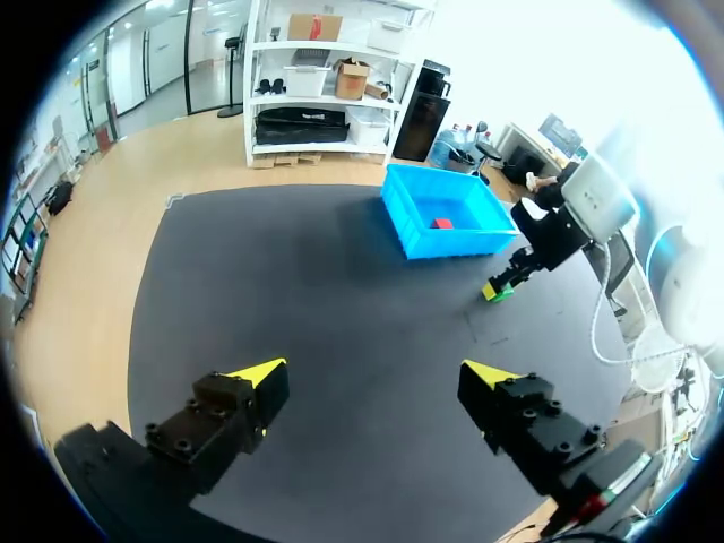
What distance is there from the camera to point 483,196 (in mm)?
450

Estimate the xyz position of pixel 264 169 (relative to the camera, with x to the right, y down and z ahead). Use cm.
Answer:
(-80.0, -79.3, 149.7)

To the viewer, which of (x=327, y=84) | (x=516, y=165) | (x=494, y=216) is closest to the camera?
(x=494, y=216)

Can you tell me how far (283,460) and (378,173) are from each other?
184.4 cm

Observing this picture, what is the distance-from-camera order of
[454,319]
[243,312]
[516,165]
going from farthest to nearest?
[516,165] → [454,319] → [243,312]

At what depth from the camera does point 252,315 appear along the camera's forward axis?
267mm

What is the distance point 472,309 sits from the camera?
1.136 ft

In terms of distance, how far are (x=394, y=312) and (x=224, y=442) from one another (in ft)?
0.91

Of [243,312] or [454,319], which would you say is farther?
[454,319]

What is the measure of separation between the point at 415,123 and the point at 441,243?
5.960ft

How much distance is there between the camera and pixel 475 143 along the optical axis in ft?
6.34

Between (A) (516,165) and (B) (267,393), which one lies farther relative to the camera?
(A) (516,165)

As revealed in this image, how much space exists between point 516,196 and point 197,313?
2823mm

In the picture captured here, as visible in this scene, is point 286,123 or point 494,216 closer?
point 494,216

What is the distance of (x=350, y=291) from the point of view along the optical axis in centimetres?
31.8

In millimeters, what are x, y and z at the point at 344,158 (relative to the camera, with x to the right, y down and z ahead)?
(-229, -952, 1751)

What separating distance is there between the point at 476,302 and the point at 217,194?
49.8cm

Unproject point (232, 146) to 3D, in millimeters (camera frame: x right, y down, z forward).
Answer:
(-1238, -1150, 1603)

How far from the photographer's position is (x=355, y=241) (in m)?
0.37

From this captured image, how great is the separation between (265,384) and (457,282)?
0.34 meters

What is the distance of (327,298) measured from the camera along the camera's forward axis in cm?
30.5

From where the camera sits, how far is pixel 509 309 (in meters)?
0.36

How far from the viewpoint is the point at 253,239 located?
327mm
